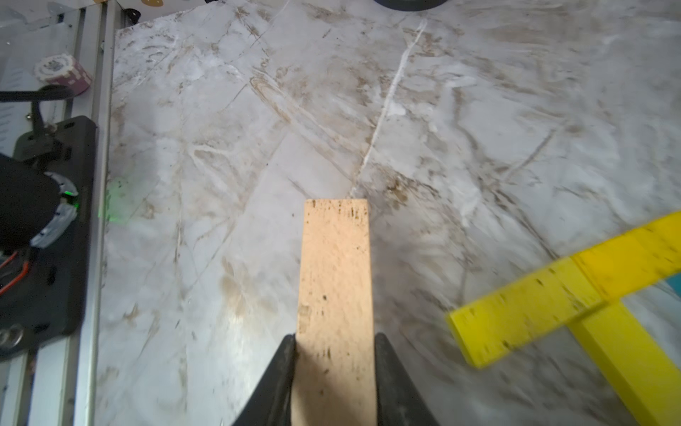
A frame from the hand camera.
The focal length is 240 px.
The pale bare wood block or the yellow bar at (526, 309), which one's closer?
Answer:
It's the pale bare wood block.
real length of the yellow bar at (526, 309) in m?
Answer:
Somewhere around 0.090 meters.
how far between the yellow bar at (526, 309) and the pale bare wood block at (334, 379)
Give it in m.
Answer:
About 0.133 meters, straight-line.
